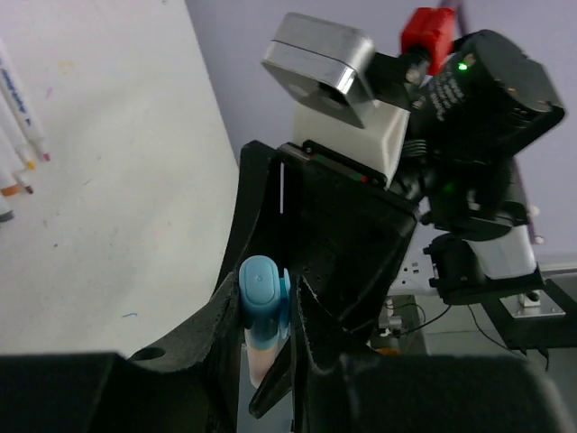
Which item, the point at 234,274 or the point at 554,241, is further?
the point at 554,241

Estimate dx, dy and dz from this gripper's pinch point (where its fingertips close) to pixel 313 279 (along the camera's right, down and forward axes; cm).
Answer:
(1.8, 0.6, 3.3)

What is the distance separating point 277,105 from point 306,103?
58.7cm

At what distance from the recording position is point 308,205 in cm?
18.2

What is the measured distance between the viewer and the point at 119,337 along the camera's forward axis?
1.161 feet

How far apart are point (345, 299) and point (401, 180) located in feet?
0.28

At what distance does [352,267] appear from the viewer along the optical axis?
0.17 m

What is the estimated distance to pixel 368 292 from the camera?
0.17m

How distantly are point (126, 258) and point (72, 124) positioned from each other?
144mm

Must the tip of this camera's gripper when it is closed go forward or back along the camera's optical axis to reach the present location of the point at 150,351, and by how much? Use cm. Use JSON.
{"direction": "back", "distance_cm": 7.5}

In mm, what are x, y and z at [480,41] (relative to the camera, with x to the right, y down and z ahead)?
(95, -91, 178)

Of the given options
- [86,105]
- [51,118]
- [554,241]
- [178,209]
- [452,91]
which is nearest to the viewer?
[452,91]

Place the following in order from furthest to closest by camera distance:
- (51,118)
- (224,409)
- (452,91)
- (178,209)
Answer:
(178,209) > (51,118) > (452,91) > (224,409)

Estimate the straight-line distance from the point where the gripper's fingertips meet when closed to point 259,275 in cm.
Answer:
2.6

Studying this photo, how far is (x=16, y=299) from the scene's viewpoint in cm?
25.6

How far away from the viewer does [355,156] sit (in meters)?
0.17

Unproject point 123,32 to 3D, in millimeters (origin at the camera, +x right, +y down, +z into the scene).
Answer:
(-205, -225, 418)

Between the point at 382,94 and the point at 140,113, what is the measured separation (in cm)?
37.5

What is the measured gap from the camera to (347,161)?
178 millimetres

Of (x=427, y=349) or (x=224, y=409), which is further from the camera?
(x=427, y=349)

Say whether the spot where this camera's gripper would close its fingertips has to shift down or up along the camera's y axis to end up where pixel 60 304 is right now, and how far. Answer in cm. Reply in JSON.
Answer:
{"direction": "down", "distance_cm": 4.7}

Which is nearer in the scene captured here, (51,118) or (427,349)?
(51,118)

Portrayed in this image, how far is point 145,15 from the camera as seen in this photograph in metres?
0.47

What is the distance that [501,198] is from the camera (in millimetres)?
219

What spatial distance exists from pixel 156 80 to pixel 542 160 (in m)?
0.74

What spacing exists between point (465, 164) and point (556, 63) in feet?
1.94

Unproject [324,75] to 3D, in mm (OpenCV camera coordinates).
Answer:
(11, -53, 130)
